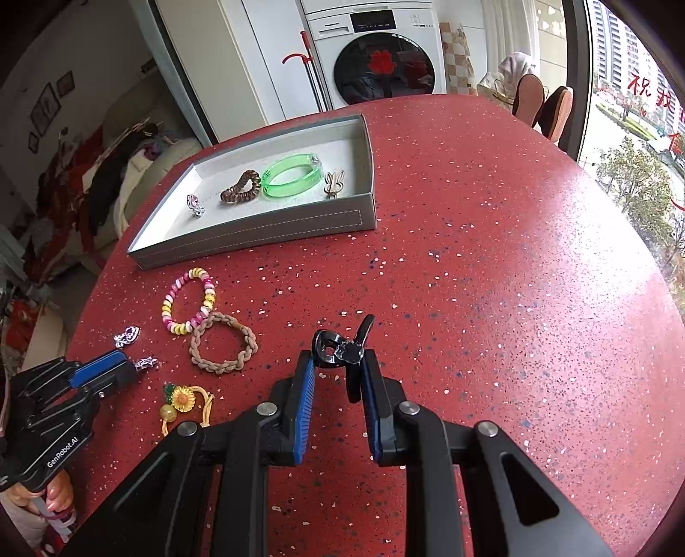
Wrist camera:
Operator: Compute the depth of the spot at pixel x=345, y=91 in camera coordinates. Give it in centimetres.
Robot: Maybe 101.7 centimetres.
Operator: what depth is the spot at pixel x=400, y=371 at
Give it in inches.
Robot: Depth: 5.6 inches.
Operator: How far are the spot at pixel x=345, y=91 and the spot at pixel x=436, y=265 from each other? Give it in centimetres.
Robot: Looks like 128.3 centimetres.
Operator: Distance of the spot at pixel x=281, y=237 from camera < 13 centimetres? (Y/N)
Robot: N
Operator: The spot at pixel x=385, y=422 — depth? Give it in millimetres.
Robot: That's 69 millimetres.
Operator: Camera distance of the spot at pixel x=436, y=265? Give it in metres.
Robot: About 0.178 metres from the camera.
